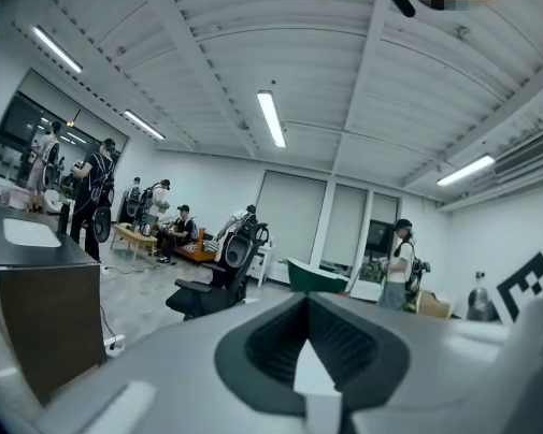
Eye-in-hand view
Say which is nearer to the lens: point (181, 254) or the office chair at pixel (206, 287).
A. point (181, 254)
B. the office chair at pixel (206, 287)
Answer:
B
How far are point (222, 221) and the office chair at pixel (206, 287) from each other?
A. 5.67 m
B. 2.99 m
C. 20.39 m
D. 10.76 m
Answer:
B
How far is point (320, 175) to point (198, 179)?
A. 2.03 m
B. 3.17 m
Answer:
B
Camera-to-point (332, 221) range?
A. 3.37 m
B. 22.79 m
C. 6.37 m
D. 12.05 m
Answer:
A
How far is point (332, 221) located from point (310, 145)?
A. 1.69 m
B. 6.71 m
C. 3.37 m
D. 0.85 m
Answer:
A
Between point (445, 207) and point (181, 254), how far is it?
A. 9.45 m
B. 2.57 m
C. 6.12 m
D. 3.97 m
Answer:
C
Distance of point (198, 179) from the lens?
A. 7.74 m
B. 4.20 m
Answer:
B
